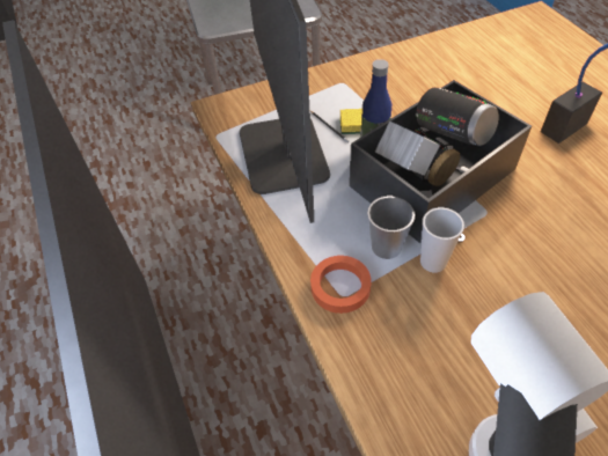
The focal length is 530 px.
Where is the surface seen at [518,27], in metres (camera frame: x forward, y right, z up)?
(1.461, 0.594, 0.558)

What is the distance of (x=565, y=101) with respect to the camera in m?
1.118

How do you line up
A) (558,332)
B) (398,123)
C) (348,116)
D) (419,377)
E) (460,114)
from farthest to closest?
(348,116), (398,123), (460,114), (419,377), (558,332)

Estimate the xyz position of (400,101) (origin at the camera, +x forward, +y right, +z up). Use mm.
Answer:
(1280, 232, 306)

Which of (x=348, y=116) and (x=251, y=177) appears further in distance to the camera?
(x=348, y=116)

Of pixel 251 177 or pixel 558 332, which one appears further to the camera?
pixel 251 177

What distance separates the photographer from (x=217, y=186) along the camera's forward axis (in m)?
1.993

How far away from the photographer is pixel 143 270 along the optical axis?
1.772 metres

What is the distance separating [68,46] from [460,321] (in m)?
2.428

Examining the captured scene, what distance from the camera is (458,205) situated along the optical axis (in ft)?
3.359

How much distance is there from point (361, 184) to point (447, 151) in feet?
0.592

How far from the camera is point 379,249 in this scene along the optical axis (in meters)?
0.972

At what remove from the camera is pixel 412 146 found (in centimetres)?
98.9

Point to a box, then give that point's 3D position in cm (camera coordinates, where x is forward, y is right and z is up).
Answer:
[407,148], at (99.8, 19.4, 14.9)

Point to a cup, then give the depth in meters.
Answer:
(436, 245), 0.897 meters

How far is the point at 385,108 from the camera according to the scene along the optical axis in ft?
3.406

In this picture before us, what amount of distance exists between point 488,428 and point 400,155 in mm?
501

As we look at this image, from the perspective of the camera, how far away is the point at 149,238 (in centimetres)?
185.3

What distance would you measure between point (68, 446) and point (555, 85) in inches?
61.24

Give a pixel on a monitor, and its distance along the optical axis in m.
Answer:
(287,88), 0.840 m
